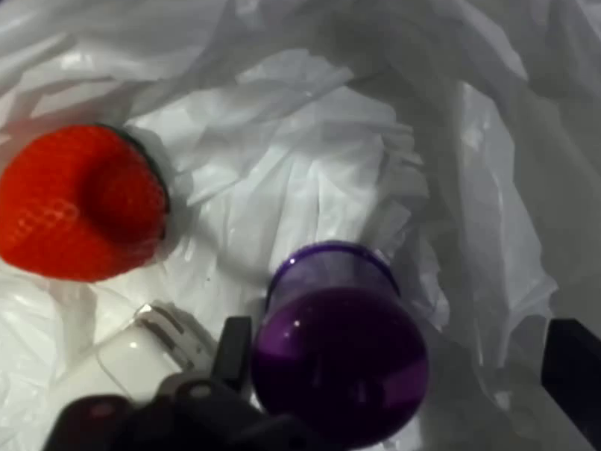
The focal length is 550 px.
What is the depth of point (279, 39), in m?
0.15
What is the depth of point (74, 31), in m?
0.12
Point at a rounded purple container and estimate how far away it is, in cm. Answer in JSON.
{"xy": [339, 358], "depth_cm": 12.8}
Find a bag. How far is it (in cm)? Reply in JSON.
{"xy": [468, 128], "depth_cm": 16.8}
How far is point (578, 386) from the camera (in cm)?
14.1
